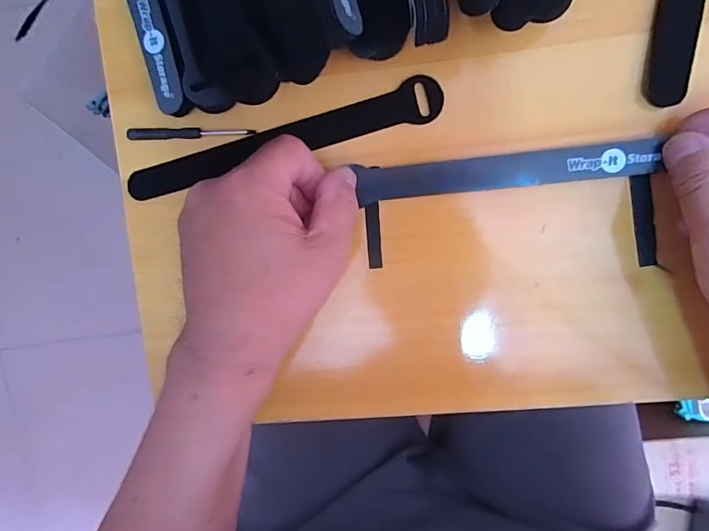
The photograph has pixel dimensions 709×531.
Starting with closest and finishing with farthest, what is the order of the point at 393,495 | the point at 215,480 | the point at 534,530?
the point at 215,480
the point at 534,530
the point at 393,495

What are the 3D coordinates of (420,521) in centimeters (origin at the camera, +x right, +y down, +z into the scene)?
(5.5, 21.4, 39.3)

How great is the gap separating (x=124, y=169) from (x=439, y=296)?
45.2 centimetres

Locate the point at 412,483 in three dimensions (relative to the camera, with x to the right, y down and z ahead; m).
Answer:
(0.052, 0.194, 0.417)

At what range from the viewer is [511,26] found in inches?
8.73

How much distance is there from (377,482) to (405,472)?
2.8cm

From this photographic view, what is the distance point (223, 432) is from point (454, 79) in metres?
0.23

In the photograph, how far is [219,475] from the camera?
0.23m

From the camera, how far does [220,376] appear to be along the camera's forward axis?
8.55 inches

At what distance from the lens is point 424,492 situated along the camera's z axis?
41.0 cm

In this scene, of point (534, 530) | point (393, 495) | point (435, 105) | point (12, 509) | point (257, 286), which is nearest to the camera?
point (257, 286)

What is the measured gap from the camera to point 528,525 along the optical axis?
373 mm

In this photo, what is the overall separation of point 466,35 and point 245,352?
8.27 inches

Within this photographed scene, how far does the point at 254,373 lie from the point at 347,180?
0.11 m

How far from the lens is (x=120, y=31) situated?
27.7 cm

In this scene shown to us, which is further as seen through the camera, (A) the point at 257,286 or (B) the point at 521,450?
(B) the point at 521,450

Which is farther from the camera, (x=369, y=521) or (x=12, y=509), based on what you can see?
(x=12, y=509)

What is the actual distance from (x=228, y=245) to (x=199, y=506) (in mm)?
131

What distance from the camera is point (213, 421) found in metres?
0.22

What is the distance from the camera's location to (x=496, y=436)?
1.370 feet

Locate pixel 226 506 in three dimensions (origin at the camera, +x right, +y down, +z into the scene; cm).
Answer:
(-6.9, 12.9, 25.1)

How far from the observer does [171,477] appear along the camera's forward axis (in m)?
0.22

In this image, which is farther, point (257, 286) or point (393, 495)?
point (393, 495)
